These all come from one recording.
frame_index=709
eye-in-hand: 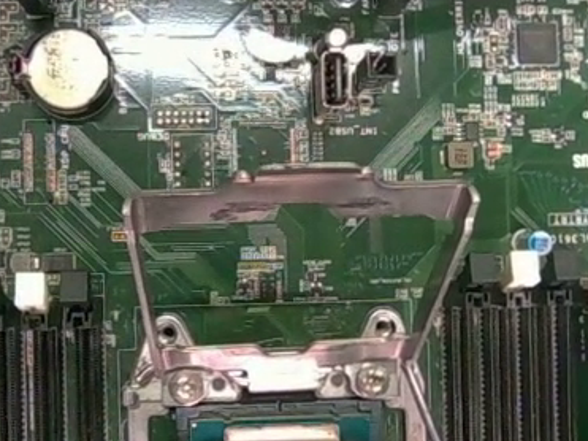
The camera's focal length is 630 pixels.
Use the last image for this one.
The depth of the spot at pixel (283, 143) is 164 millimeters.
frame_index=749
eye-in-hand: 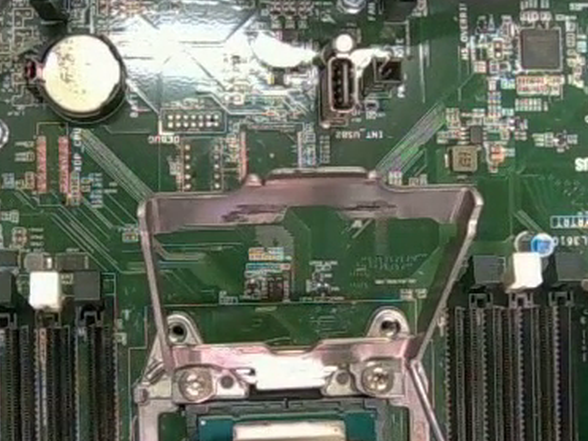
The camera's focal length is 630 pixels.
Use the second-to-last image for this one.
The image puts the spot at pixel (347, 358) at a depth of 159 millimeters.
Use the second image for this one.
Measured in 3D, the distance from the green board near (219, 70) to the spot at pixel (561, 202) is 100 millimeters.
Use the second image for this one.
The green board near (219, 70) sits 168 millimeters from the camera.
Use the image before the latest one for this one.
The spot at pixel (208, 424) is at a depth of 150 millimeters.
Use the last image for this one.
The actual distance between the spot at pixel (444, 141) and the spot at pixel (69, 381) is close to 118 millimeters.
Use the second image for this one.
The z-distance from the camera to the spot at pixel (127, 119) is 164 millimeters.
